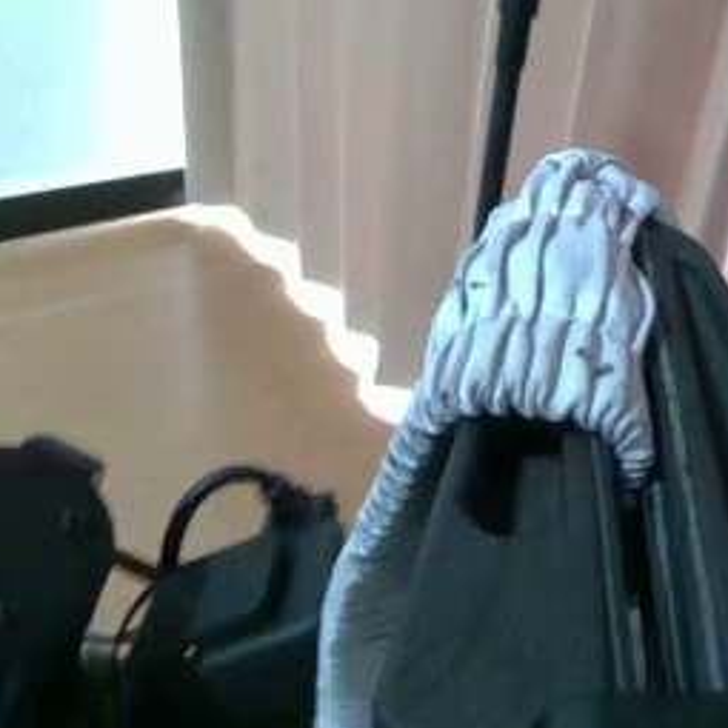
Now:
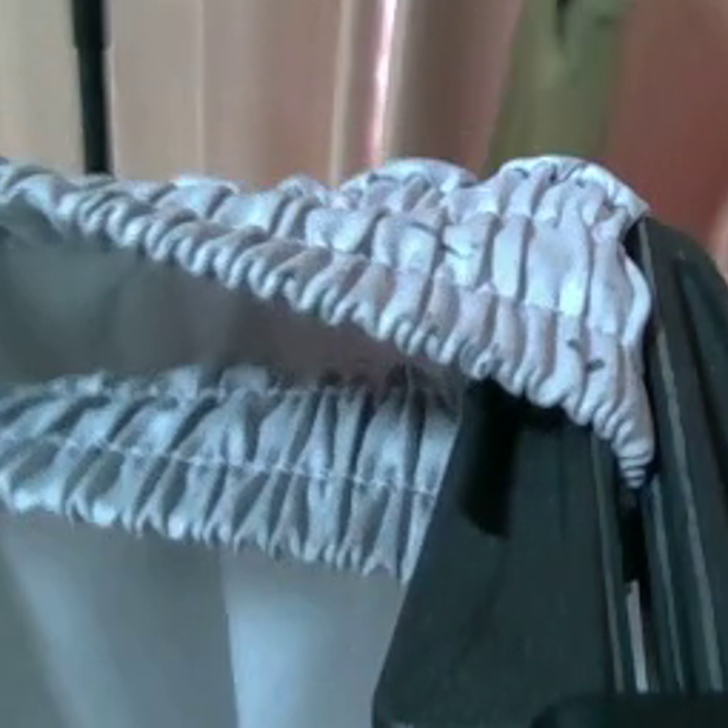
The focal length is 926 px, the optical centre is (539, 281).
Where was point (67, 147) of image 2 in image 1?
[432, 154]
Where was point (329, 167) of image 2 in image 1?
[689, 192]
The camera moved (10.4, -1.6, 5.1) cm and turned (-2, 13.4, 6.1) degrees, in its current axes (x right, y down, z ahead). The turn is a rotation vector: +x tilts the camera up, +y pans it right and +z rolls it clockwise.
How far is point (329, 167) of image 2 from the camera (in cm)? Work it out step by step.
Same point in image 1: (689, 192)
Lens distortion: small
Without the rotation = (689, 192) rotated by (2, -13.4, -6.1) degrees = (460, 156)
Disparity in x = 460 - 329 = 131 px
Pixels from centre = 460 - 539 = -79 px
Depth = (focal length * move right - pixels from centre * move ahead) / disparity = (926 * 10.4 - (-79) * 5.1) / 131 = (9630.4 - (-402.9)) / 131 = 10033.3 / 131 = 76.6 cm
